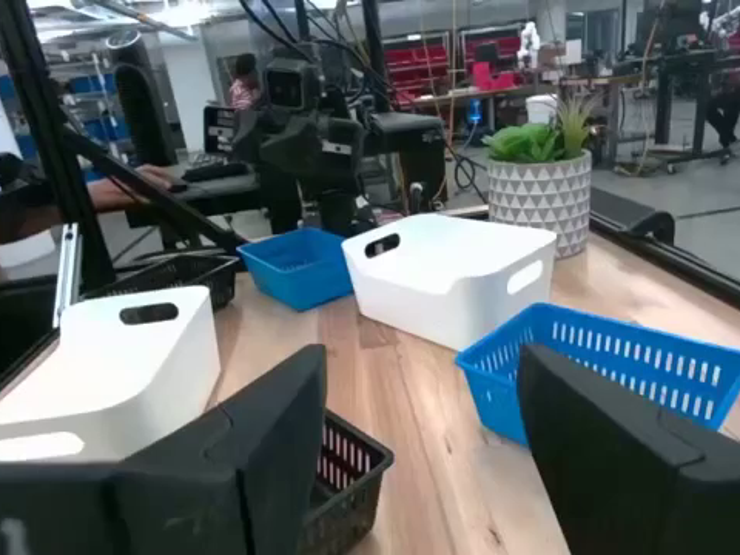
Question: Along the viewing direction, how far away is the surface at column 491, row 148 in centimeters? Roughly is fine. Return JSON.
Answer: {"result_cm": 65}

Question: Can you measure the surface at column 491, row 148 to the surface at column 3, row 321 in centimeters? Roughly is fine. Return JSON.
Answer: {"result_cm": 76}

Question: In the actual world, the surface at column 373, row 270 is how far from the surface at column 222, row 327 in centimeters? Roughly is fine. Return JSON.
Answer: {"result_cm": 19}

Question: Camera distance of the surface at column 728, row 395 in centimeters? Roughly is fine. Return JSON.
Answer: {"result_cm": 28}

